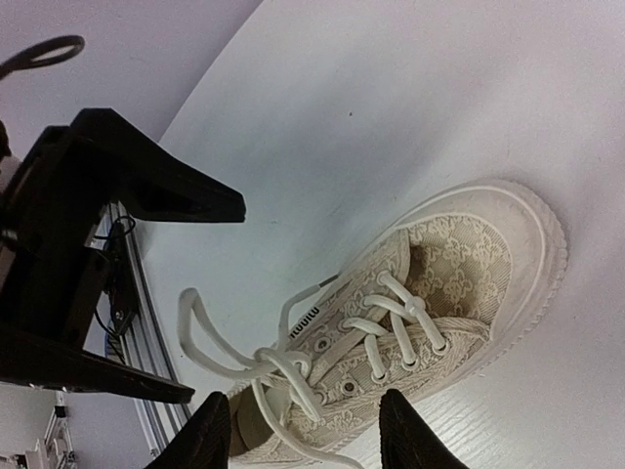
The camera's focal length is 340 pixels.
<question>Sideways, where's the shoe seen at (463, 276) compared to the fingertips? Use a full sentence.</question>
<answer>To be in line with the shoe seen at (463, 276), the fingertips should slide 7.8 cm right.</answer>
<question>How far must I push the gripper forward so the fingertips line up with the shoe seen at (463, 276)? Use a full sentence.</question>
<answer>Only counting the approach direction, the shoe seen at (463, 276) is forward of the fingertip plane by 7.0 cm.</answer>
